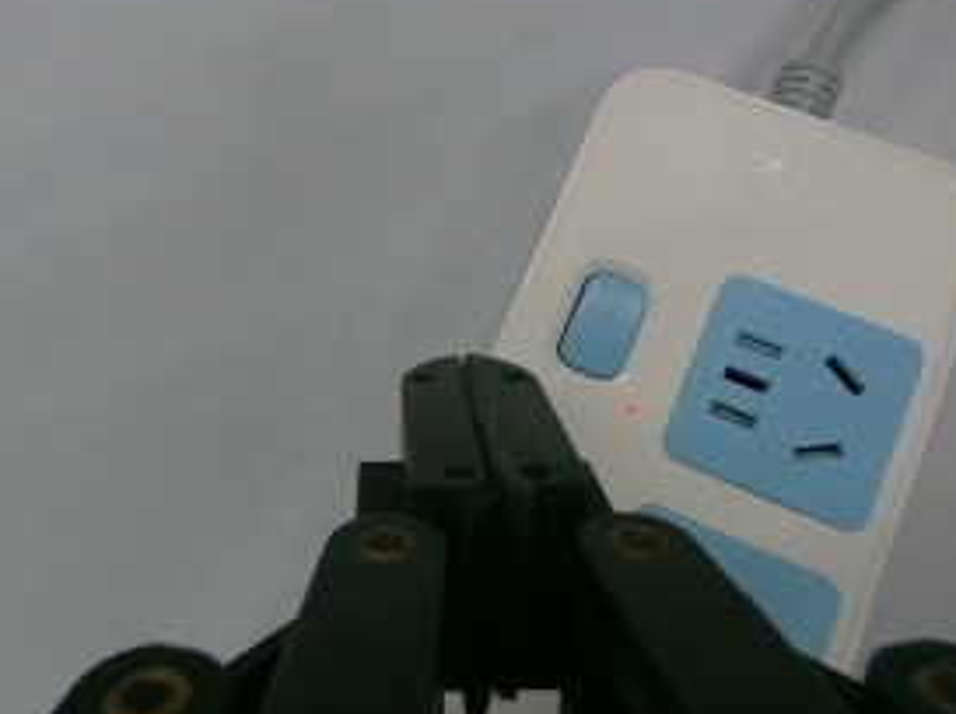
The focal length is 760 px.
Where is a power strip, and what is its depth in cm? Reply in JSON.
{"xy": [733, 323], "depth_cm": 12.8}
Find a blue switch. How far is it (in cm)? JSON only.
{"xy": [611, 306], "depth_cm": 13.1}
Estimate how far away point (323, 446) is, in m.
0.161
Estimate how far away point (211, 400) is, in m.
0.164
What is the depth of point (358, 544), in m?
0.071
